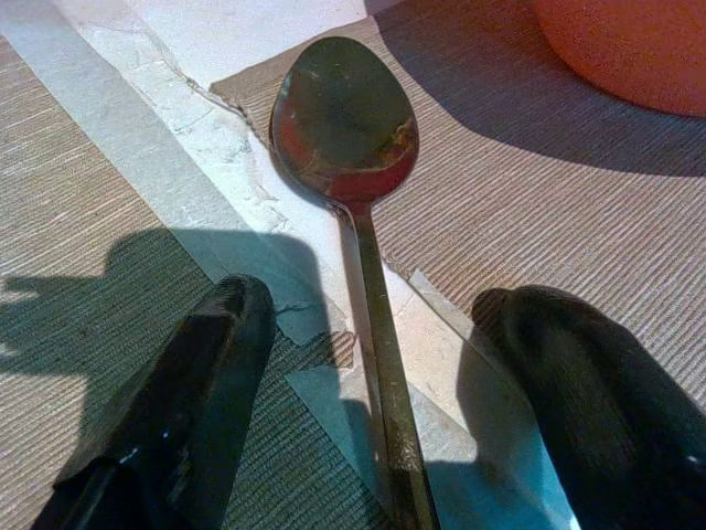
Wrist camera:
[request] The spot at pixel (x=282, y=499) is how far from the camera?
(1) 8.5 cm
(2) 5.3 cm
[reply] 1
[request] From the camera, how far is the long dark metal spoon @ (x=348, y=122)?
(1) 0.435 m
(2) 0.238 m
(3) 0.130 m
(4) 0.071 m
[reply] 3
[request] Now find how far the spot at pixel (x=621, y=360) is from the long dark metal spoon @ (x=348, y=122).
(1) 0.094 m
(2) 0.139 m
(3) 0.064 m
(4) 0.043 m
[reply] 1
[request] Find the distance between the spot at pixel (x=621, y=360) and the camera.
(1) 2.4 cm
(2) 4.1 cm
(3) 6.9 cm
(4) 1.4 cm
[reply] 3
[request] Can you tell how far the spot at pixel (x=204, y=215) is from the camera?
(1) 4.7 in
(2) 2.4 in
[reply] 1
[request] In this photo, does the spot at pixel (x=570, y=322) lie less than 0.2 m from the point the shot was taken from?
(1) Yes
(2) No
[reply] 1
